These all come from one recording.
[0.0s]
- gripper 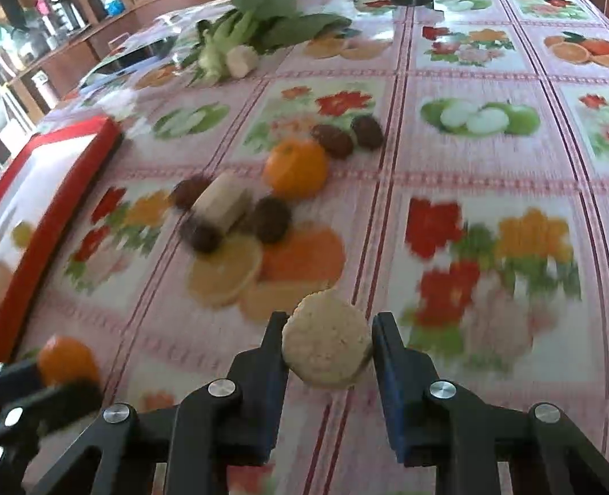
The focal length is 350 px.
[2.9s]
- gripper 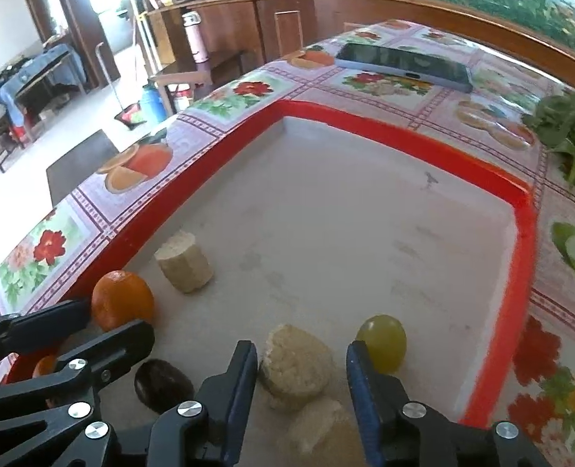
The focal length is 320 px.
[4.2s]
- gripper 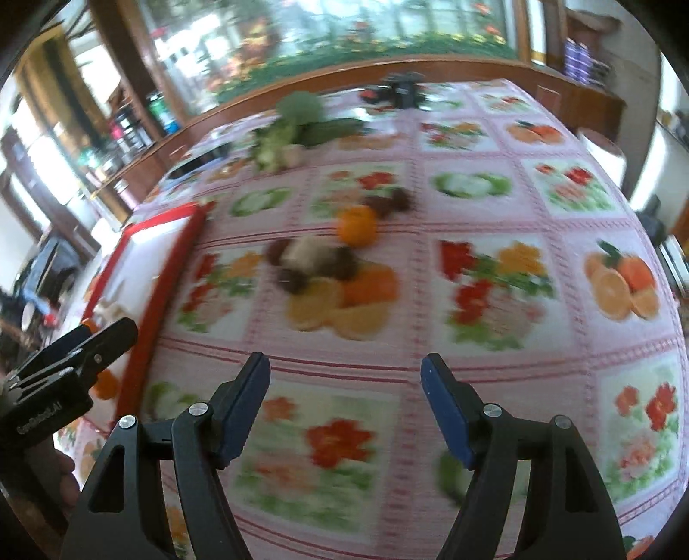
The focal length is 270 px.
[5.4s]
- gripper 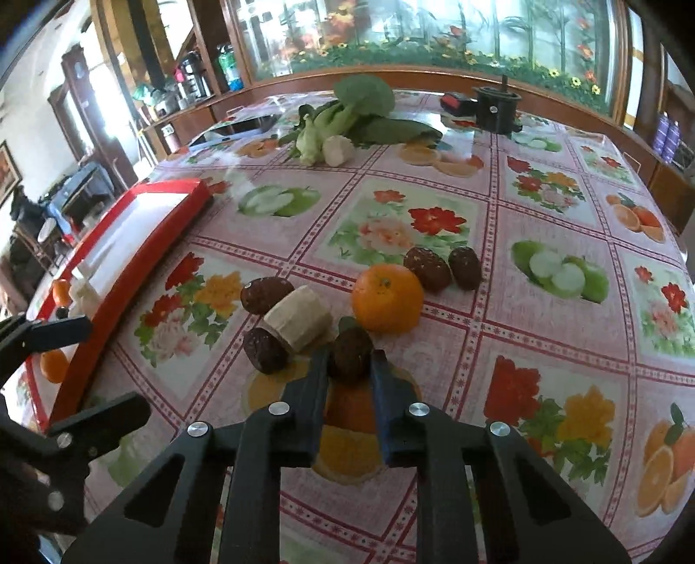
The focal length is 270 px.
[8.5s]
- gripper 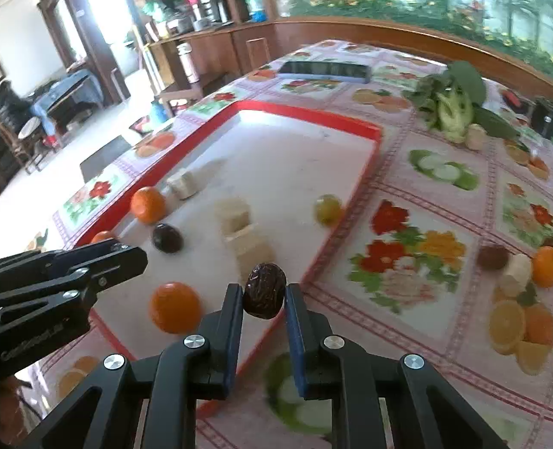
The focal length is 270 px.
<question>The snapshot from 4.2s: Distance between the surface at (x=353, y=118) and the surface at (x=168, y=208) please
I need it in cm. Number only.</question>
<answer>36.0</answer>
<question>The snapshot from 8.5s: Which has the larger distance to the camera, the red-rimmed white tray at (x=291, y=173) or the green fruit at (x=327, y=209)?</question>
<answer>red-rimmed white tray</answer>
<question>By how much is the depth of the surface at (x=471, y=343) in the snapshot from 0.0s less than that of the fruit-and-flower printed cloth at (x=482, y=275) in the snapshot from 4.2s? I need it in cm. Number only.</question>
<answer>4.0</answer>
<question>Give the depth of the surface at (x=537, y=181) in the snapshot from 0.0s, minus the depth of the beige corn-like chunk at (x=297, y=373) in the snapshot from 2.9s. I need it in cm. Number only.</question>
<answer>6.7</answer>
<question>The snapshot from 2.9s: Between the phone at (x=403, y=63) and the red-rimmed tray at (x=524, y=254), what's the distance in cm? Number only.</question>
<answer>28.6</answer>
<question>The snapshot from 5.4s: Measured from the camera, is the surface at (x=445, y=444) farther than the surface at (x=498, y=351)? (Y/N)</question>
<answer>N</answer>
